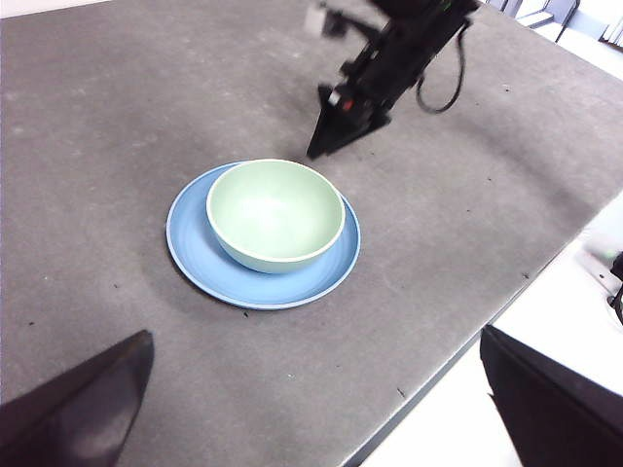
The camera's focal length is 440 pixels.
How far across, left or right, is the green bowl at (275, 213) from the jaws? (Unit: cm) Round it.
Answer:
left: 5
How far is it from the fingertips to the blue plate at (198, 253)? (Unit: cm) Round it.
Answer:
34
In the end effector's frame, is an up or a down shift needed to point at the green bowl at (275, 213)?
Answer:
down
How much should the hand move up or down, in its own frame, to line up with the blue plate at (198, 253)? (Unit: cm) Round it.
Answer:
down: 10
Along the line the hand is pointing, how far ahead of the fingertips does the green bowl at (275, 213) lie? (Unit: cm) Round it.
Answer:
36
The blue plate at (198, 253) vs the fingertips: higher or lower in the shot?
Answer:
higher
